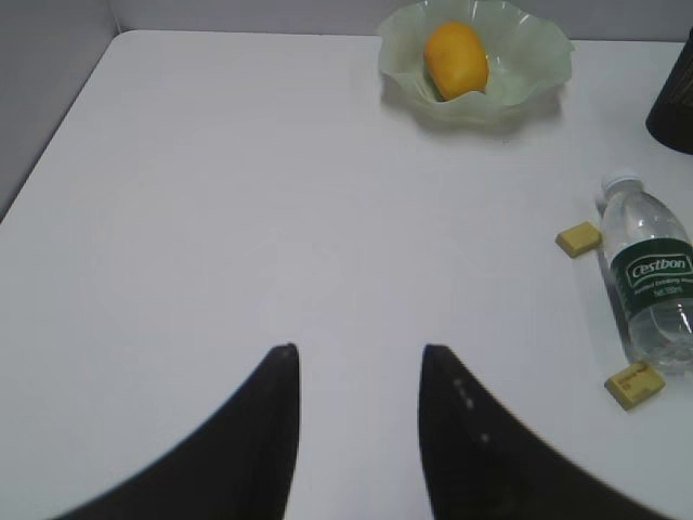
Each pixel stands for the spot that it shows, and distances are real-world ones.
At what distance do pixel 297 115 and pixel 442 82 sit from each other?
0.158 meters

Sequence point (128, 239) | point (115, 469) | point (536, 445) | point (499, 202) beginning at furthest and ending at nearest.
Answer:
point (499, 202) > point (128, 239) > point (115, 469) > point (536, 445)

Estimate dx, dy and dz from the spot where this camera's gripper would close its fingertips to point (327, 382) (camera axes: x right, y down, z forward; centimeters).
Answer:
(-1.5, 6.7, 24.9)

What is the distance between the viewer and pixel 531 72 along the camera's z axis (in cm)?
59.5

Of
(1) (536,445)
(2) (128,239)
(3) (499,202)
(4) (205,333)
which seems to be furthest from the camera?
(3) (499,202)

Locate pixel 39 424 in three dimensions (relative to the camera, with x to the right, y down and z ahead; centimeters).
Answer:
(-19.9, 11.9, 34.9)

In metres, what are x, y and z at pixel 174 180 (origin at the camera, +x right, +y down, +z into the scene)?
(-0.161, -0.057, 0.502)

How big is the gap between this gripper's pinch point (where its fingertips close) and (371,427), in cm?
24.7

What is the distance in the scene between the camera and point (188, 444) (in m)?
0.079

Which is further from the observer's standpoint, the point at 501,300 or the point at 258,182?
the point at 258,182

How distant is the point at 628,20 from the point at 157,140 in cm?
57.2

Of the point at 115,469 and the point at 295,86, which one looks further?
the point at 295,86

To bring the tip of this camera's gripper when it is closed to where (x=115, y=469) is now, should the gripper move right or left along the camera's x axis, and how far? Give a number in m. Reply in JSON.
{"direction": "left", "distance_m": 0.145}

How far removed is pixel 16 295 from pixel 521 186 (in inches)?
17.20

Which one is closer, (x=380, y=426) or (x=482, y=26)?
(x=380, y=426)

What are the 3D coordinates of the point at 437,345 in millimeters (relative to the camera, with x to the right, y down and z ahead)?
(67, 76, 390)

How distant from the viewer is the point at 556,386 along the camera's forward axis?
0.370m

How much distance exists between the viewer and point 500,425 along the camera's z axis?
0.084m

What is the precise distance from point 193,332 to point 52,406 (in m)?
0.100

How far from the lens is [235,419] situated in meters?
0.085

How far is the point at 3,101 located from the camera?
1.547 ft

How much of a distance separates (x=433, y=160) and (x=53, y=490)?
15.81 inches

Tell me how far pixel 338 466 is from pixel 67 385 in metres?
0.193

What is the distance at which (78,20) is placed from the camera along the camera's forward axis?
0.591 m

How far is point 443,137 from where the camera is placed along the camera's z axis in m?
0.548

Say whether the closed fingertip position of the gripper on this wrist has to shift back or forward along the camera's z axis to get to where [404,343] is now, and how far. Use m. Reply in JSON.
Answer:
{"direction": "forward", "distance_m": 0.269}

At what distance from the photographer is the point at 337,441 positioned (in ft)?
1.129
